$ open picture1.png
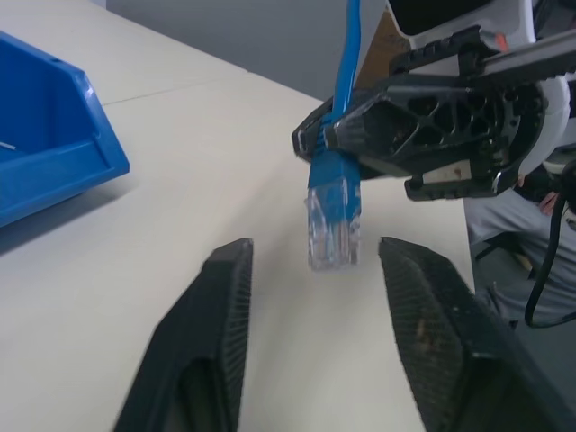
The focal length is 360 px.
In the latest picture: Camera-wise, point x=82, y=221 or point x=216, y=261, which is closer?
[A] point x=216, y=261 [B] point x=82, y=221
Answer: [A] point x=216, y=261
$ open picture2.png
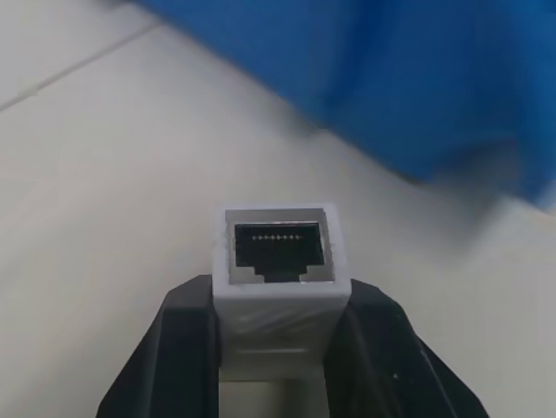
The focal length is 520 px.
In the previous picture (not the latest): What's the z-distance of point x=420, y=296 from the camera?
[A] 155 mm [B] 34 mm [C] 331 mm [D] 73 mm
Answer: [D] 73 mm
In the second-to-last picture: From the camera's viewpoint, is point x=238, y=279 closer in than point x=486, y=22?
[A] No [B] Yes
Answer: [B] Yes
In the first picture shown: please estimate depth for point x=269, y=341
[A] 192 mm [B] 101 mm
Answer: [A] 192 mm
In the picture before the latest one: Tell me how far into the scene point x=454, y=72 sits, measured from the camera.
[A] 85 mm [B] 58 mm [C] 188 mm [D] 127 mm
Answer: [D] 127 mm
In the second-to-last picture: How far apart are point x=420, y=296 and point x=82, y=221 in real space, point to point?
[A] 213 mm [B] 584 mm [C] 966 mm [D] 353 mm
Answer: [A] 213 mm
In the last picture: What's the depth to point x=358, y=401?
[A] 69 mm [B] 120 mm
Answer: [A] 69 mm
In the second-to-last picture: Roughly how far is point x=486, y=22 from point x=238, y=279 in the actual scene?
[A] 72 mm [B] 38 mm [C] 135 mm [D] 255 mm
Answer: [C] 135 mm
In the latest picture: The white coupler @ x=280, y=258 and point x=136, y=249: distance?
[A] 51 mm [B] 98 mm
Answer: [A] 51 mm
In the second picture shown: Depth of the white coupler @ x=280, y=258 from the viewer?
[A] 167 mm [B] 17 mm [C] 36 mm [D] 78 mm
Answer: [D] 78 mm
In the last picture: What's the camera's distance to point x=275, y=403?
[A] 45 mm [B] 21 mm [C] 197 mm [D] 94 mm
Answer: [D] 94 mm
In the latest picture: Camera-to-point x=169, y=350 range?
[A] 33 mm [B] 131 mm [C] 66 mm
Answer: [C] 66 mm
